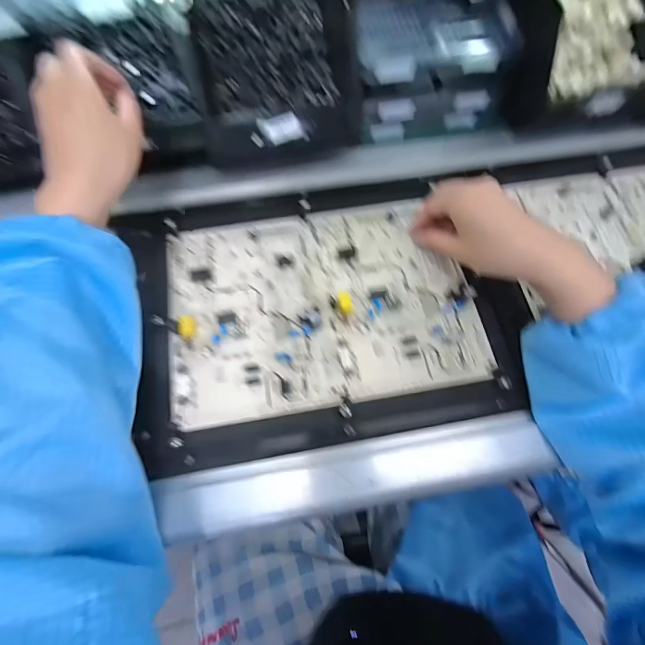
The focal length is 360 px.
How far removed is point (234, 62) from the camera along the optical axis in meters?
0.382

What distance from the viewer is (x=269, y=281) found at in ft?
1.180

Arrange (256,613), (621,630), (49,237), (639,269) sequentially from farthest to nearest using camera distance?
(256,613) → (639,269) → (621,630) → (49,237)

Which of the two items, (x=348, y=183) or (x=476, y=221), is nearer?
(x=476, y=221)

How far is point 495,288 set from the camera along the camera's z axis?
0.339 metres

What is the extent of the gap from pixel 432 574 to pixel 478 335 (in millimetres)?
295

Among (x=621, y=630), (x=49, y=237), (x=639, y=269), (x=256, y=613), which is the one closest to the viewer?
(x=49, y=237)

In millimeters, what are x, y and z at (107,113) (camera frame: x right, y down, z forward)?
(-160, -156, 269)

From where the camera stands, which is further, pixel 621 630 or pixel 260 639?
pixel 260 639

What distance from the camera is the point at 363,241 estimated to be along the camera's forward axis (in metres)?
0.378

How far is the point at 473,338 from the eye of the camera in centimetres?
33.6

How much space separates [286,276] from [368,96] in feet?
0.687

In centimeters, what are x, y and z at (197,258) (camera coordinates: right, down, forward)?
(-12.8, -6.5, 36.9)

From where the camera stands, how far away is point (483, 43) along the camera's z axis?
36.1cm

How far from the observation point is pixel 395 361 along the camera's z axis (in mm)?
330

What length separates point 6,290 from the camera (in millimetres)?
207

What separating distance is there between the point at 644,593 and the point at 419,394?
196mm

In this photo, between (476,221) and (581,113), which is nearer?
(476,221)

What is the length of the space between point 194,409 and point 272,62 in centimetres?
36.6

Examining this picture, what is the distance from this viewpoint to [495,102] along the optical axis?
1.301ft

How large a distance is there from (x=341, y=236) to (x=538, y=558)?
18.13 inches

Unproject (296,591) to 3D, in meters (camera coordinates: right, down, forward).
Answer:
(-0.030, 0.310, 0.417)

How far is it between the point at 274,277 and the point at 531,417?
0.857 ft
